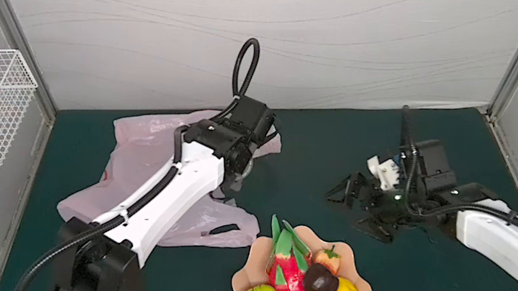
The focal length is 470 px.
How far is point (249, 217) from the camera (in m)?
0.93
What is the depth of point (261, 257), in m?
0.92
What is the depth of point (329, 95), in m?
1.24
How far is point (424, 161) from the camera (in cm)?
70.2
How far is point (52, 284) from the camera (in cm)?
51.6
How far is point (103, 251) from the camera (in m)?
0.52
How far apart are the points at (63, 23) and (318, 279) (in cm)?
79.6
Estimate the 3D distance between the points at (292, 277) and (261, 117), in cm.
31.2
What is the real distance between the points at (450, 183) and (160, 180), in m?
0.43
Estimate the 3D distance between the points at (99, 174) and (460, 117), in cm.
94.3
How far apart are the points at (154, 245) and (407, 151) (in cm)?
39.9
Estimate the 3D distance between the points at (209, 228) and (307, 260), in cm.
20.1
